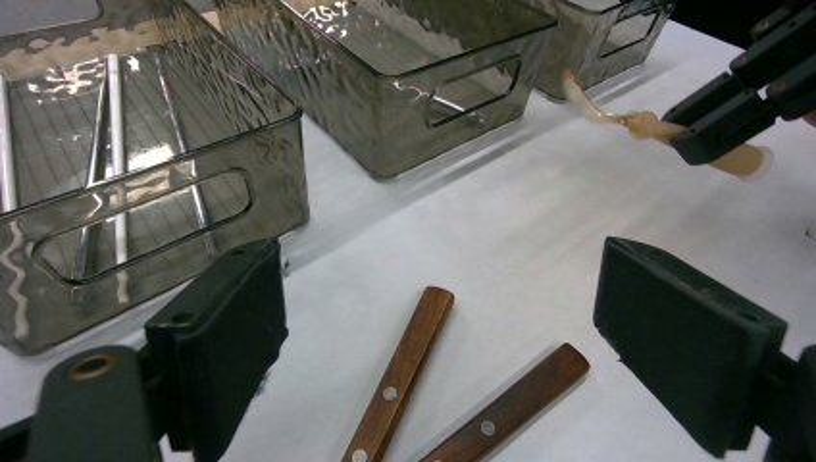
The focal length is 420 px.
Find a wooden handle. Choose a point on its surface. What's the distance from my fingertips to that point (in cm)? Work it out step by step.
Where the fingertips would meet: pixel (443, 259), depth: about 11.4 cm
Wooden handle: pixel (391, 395), depth: about 17.8 cm
Forward = object depth - fingertip depth = 17.8 - 11.4 = 6.4 cm
Right of the fingertips: about -1.6 cm
Down from the fingertips: about 6.3 cm
Distance = sqrt(forward^2 + right^2 + down^2) = sqrt(6.4^2 + (-1.6)^2 + 6.3^2) = 9.1 cm
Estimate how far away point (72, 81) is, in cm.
32.0
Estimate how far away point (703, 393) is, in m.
0.07
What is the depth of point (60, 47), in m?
0.33
